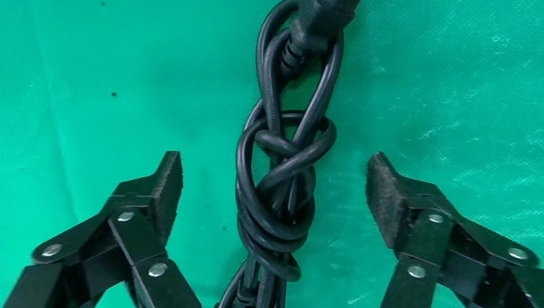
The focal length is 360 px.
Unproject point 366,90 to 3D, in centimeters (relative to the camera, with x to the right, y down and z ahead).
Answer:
(4.1, -2.8, 16.3)

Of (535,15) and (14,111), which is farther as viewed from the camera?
(14,111)

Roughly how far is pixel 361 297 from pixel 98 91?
0.178 m

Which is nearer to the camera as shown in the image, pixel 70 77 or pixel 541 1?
pixel 541 1

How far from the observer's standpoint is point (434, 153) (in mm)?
165

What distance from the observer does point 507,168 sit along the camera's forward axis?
0.162 meters

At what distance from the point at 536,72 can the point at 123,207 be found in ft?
0.543

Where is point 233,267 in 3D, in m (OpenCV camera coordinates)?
(-0.022, 0.064, 0.204)

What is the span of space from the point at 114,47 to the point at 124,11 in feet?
0.062

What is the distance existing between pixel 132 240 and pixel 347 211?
0.111 metres

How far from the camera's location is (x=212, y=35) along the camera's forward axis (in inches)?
6.63

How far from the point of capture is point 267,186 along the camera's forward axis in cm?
14.8

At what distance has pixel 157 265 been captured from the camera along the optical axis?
0.091 metres

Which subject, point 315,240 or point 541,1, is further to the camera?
point 315,240

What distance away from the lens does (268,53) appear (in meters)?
0.146

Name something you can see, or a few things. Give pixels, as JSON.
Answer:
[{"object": "knotted thick black power cord", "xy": [283, 173]}]

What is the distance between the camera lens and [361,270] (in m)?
0.189

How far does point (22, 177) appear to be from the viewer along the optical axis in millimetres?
216
